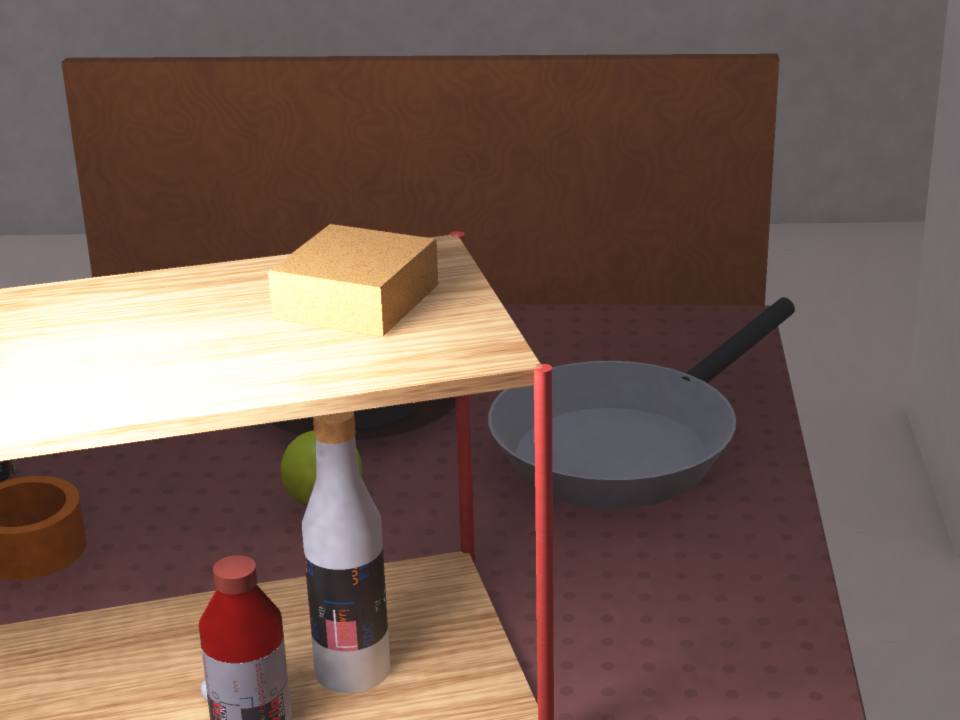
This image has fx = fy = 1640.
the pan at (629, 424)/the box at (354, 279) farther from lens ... the pan
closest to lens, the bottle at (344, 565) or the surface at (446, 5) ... the bottle at (344, 565)
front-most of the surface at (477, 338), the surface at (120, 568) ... the surface at (477, 338)
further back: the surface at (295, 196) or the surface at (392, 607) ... the surface at (295, 196)
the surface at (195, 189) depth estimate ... 7 feet
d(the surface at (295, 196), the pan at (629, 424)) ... 2 feet
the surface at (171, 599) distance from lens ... 5 feet
